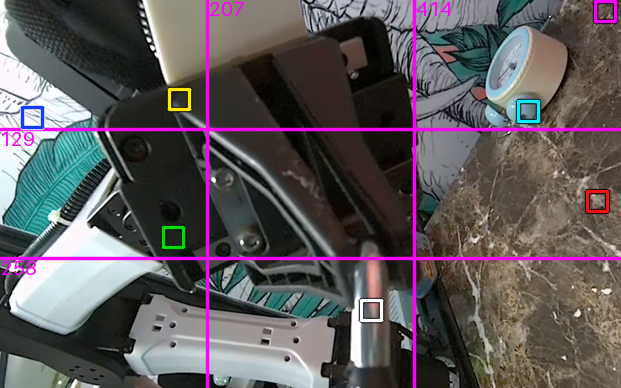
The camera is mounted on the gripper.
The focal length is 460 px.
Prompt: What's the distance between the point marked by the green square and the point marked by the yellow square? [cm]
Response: 4.7 cm

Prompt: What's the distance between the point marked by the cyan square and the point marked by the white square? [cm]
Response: 49.5 cm

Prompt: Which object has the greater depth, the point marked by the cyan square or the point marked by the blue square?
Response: the point marked by the blue square

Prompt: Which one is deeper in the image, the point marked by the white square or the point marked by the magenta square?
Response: the point marked by the magenta square

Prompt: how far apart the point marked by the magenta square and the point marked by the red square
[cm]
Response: 20.6 cm

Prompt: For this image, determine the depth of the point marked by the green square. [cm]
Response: 16.0 cm

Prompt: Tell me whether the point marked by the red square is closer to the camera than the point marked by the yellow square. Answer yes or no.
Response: no

